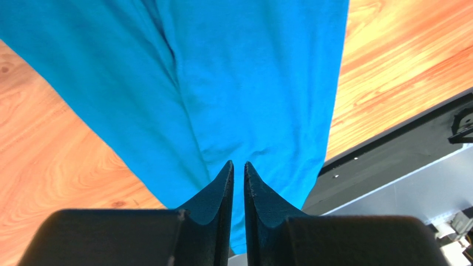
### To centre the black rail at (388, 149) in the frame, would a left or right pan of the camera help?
right

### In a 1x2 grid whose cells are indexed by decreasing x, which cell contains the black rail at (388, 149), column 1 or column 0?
column 0

